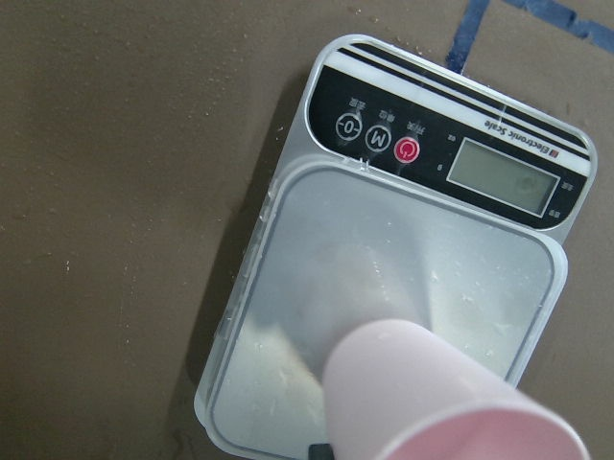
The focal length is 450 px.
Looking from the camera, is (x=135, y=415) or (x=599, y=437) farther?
(x=599, y=437)

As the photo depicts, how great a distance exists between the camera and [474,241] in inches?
7.99

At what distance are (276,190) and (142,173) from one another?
0.234 ft

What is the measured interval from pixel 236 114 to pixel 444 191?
10.5 centimetres

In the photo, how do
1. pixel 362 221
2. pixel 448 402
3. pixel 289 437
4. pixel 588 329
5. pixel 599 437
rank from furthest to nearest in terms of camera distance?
pixel 599 437, pixel 588 329, pixel 289 437, pixel 362 221, pixel 448 402

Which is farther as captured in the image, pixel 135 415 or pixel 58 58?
pixel 135 415

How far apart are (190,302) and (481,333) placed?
0.146 metres

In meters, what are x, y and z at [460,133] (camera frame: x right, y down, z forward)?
(0.070, -0.046, 0.205)

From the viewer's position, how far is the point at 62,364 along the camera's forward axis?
233mm

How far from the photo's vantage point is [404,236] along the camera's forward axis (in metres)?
0.199

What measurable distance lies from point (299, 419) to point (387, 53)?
17.4 centimetres

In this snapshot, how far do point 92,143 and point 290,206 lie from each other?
0.329 ft

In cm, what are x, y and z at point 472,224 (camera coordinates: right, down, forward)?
(7.4, -0.4, 20.1)

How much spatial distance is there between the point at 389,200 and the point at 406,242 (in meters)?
0.021

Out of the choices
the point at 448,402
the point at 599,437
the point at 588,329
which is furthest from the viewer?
the point at 599,437

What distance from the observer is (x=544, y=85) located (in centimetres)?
22.7

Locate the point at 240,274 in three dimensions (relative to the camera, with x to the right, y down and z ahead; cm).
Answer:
(-3.1, 1.9, 20.4)

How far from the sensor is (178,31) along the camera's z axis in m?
0.203

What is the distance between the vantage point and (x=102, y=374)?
0.237m

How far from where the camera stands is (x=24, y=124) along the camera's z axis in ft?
0.668

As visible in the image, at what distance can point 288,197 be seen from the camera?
0.620ft

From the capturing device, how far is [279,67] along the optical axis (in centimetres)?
21.1

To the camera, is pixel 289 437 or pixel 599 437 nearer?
pixel 289 437
